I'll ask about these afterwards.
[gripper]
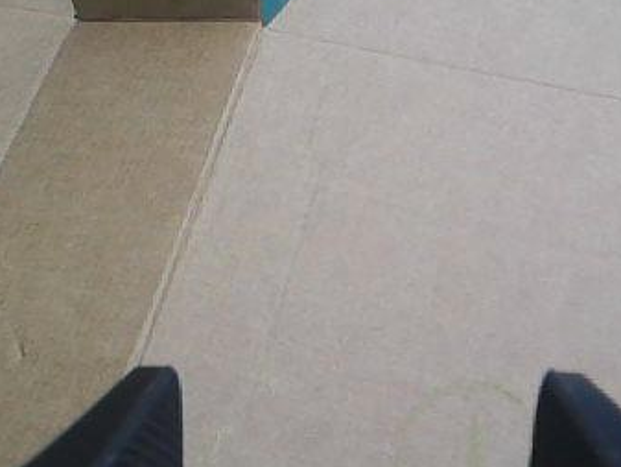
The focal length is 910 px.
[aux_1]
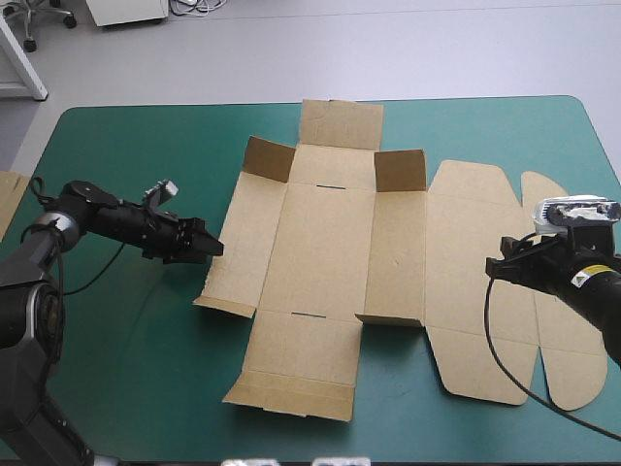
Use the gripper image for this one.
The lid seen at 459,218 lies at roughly 36.3 centimetres from the camera.
